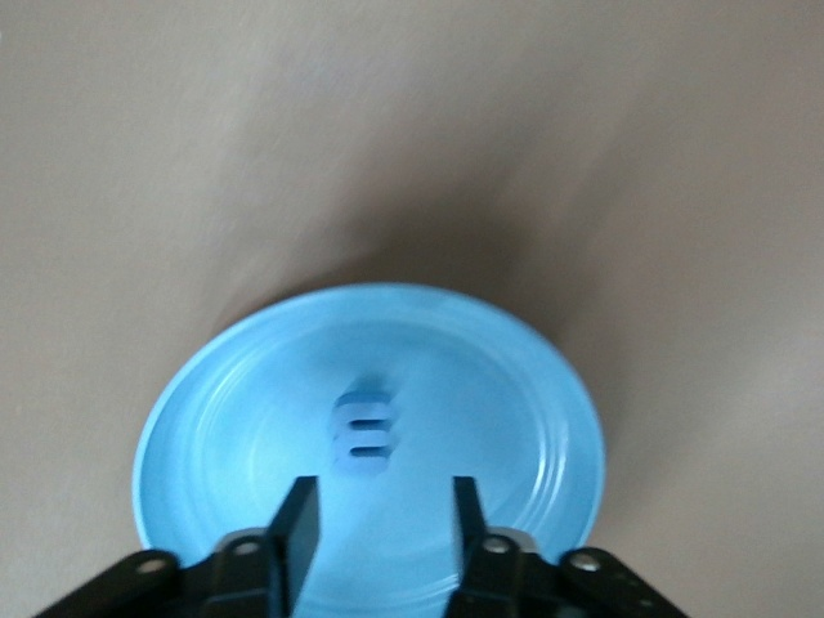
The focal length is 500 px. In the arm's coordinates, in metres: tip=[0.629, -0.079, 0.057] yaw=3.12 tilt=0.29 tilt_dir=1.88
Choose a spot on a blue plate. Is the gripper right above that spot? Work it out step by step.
Blue plate: pixel (384, 389)
Spot straight below the gripper: (379, 416)
Offset right in the image: about 0.003 m
Offset up in the image: about 0.012 m
Image right, in the arm's axes = (cos(yaw), sin(yaw)) = (cos(3.12), sin(3.12)) = (-1.000, 0.022)
Image up, in the arm's axes = (-sin(yaw), cos(yaw)) = (-0.022, -1.000)
Move = offset right * image right + offset up * image up = 0.003 * (-1.000, 0.022) + 0.012 * (-0.022, -1.000) = (-0.003, -0.012) m
Target = tip + move = (0.629, -0.079) + (-0.003, -0.012) = (0.626, -0.091) m
Distance to move = sqrt((-0.003)^2 + (-0.012)^2) = 0.012 m
Lined up (within 0.02 m)? 0.012 < 0.02, so yes
